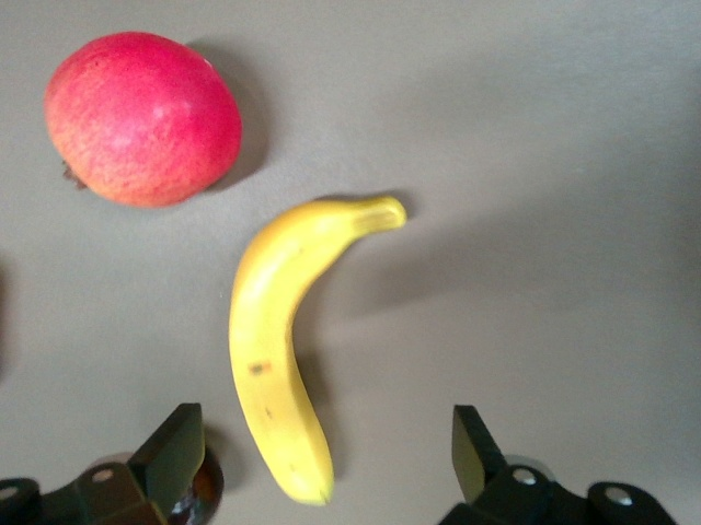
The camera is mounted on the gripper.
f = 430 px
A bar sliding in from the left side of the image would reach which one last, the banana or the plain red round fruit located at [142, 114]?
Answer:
the banana
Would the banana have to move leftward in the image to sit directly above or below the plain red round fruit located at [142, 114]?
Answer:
yes
